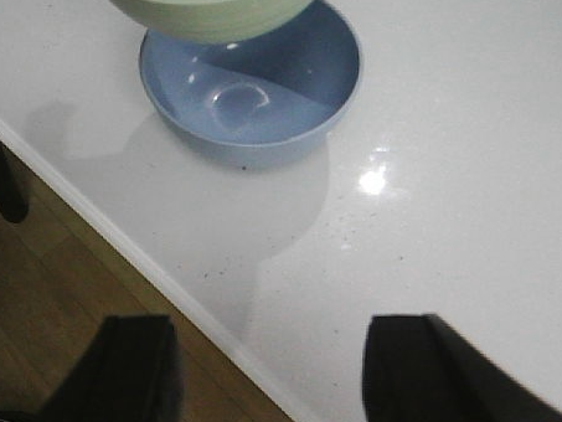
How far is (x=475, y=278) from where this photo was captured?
366 mm

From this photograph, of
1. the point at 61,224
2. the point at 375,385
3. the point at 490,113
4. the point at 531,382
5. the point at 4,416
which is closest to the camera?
the point at 375,385

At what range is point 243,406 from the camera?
1.076 metres

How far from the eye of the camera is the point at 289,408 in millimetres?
325

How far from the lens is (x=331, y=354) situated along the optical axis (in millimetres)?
339

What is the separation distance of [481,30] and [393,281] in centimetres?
22.4

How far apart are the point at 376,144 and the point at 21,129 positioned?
0.775 feet

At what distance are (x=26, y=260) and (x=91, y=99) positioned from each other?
86.6 cm

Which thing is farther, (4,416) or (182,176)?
(4,416)

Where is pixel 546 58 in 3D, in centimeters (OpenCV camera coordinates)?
(19.4, -11.2, 45.7)

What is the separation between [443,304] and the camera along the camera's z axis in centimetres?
35.7

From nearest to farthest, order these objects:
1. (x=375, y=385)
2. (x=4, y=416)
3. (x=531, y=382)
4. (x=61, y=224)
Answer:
(x=375, y=385) → (x=531, y=382) → (x=4, y=416) → (x=61, y=224)

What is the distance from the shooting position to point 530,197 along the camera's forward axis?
0.396 metres

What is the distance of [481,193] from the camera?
39.6cm

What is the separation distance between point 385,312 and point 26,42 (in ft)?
1.033

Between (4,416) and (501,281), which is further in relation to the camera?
(4,416)

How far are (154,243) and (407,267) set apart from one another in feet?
0.498

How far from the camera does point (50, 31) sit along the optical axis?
0.444 metres

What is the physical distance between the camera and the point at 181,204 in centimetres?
37.9

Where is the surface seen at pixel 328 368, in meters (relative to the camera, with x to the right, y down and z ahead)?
(0.025, 0.085, 0.335)

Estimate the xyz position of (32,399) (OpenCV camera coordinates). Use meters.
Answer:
(-0.430, 0.325, 1.059)

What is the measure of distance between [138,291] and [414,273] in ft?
2.888

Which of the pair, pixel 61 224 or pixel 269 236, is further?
pixel 61 224
